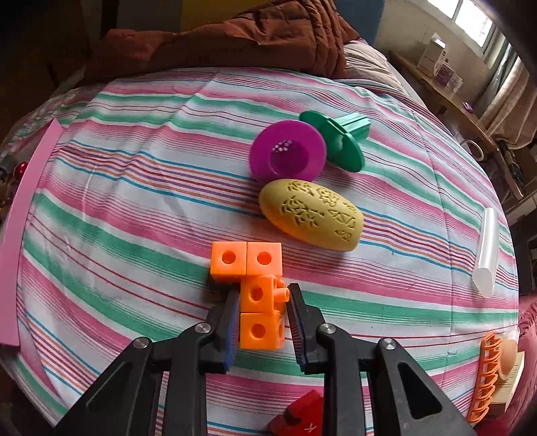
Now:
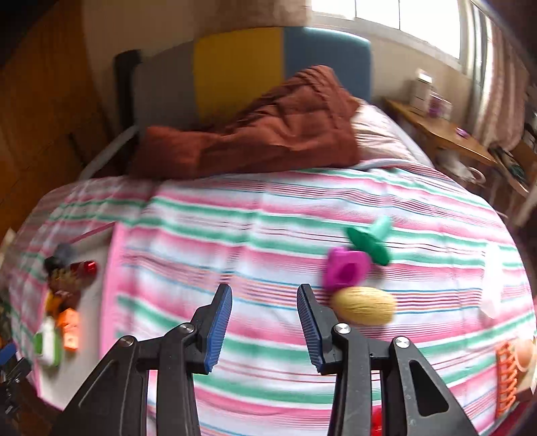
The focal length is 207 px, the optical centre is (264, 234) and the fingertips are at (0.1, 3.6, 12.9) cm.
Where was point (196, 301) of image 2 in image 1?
[93, 188]
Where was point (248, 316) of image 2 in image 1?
[141, 205]
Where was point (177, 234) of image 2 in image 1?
[104, 122]
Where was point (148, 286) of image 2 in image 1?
[55, 178]
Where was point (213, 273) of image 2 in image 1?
[122, 156]
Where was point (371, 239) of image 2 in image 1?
[336, 129]
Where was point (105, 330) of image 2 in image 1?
[9, 228]
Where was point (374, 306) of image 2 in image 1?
[328, 213]
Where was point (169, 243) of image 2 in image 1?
[92, 132]
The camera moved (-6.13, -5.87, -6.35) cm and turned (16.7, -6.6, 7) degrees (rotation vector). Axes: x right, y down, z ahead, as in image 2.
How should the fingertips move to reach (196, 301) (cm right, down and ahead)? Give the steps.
Match in image 1: (93, 188)
Lens distortion: too large to triangulate
Estimated depth ≈ 22.5 cm
Right of the camera ≈ -7.9 cm
Down from the camera ≈ 7.9 cm
From the fingertips = (right, down, depth) − fingertips = (-7.9, 7.9, 22.5) − (0.1, 3.6, 12.9) = (-8.0, 4.3, 9.6) cm
Would closing now pinch that exact spot? no
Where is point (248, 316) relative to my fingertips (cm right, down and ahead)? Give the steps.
Match in image 1: (141, 205)
Lens distortion: too large to triangulate
Estimated depth ≈ 21.4 cm
Right of the camera ≈ -1.7 cm
Down from the camera ≈ 9.0 cm
From the fingertips = (right, down, depth) − fingertips = (-1.7, 9.0, 21.4) − (0.1, 3.6, 12.9) = (-1.8, 5.4, 8.5) cm
Would closing now pinch that exact spot? no
